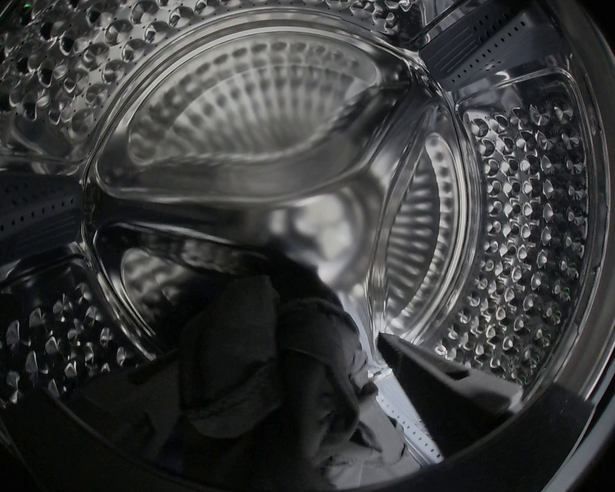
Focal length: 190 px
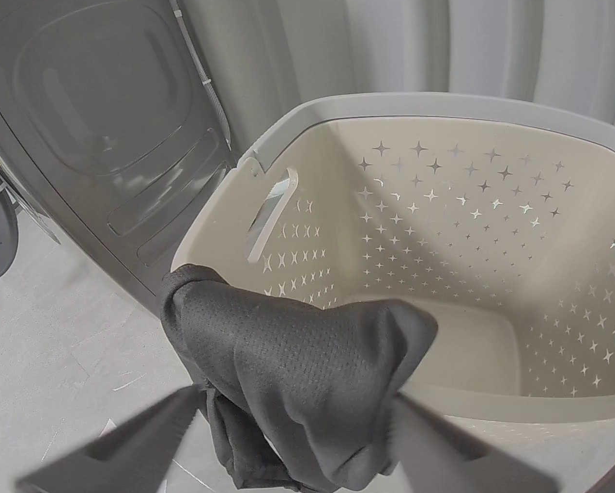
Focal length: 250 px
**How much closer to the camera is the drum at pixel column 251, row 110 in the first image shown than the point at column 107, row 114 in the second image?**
15 cm.

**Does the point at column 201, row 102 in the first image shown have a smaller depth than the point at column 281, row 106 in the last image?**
Yes.

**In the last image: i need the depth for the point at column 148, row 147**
Approximately 37 cm.

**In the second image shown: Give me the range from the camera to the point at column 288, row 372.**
Approximately 8 cm.

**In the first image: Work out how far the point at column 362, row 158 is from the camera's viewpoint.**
Approximately 15 cm.

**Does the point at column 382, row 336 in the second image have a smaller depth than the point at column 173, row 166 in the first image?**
Yes.

